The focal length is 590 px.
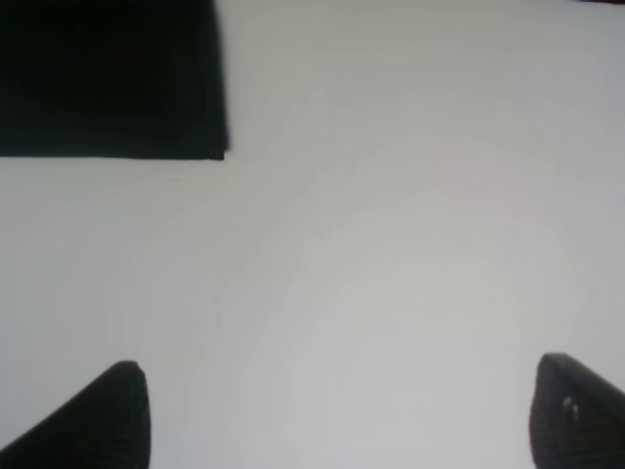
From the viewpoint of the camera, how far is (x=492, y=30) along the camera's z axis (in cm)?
19.9

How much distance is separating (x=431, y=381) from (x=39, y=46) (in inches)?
9.64

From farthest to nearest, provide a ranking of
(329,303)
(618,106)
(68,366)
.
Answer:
(68,366)
(329,303)
(618,106)

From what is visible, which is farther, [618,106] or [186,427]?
[186,427]

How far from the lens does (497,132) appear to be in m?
0.21

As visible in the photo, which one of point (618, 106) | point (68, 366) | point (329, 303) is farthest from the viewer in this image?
point (68, 366)

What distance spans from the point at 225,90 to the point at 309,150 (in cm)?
4.6

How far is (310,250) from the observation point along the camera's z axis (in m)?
0.26

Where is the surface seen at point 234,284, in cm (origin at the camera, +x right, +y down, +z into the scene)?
(-3.8, 2.6, 29.2)

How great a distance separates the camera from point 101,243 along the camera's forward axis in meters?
0.33

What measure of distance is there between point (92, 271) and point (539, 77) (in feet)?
0.83

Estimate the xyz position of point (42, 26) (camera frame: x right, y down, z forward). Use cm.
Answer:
(-12.9, -9.8, 28.9)

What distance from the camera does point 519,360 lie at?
23.6cm

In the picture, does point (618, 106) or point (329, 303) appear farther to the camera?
point (329, 303)

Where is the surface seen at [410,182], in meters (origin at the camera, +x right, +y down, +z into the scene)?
(0.039, -0.019, 0.231)

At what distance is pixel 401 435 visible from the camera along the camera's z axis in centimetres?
27.8

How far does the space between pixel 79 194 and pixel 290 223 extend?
128mm

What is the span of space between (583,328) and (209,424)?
8.28 inches

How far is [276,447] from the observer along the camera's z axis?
319mm

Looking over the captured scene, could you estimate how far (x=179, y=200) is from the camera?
28.8cm

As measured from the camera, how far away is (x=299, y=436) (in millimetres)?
309

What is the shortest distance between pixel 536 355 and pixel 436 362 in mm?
41

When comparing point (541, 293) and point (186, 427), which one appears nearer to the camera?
point (541, 293)
